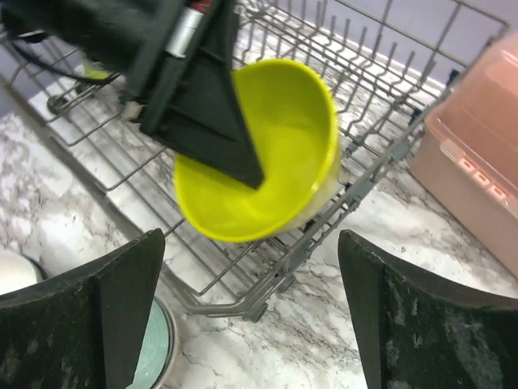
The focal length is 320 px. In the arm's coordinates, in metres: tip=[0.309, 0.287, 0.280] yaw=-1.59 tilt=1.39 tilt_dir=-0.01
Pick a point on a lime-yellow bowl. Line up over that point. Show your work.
Lime-yellow bowl: at (288, 109)
Where the gripper would land: (261, 296)
Gap right in the image ≈ 0.024 m
Gap up in the image ≈ 0.098 m
Image right, in the arm's axes = (cos(yaw), sin(yaw)) = (cos(-1.59), sin(-1.59)) = (-0.019, -1.000)
Image up, in the arm's axes = (-sin(yaw), cos(yaw)) = (1.000, -0.019)
Move = gap right * image right + gap up * image up = 0.024 * (-0.019, -1.000) + 0.098 * (1.000, -0.019) = (0.098, -0.026) m
Goal = tip + move = (0.309, 0.287) + (0.098, -0.026) = (0.407, 0.261) m
Distance to move = sqrt(0.098^2 + (-0.026)^2) = 0.101 m
Lined up before the move (within 0.02 m)? 0.101 >= 0.02, so no
